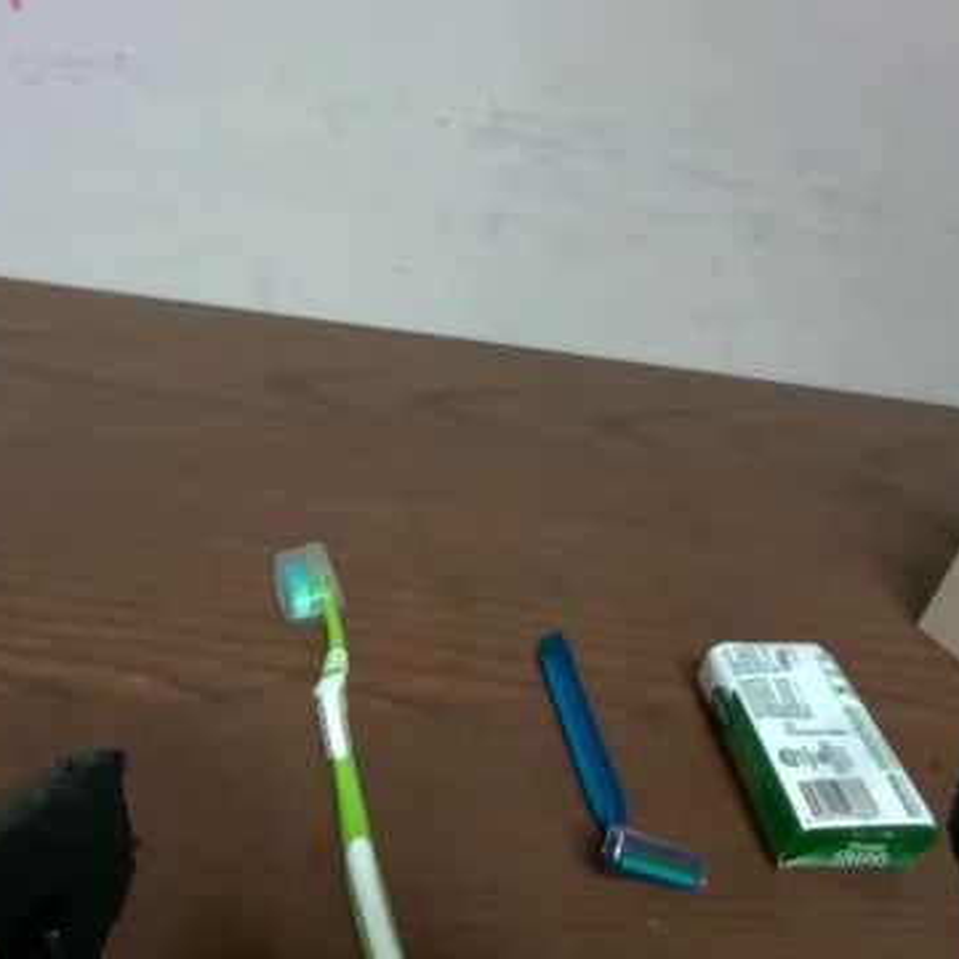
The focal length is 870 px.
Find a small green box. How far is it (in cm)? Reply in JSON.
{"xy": [835, 800], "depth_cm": 28.8}
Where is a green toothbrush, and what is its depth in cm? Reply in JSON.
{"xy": [310, 590], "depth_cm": 34.6}
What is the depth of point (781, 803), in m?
0.288
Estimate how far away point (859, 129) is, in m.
0.562
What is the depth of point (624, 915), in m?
0.267
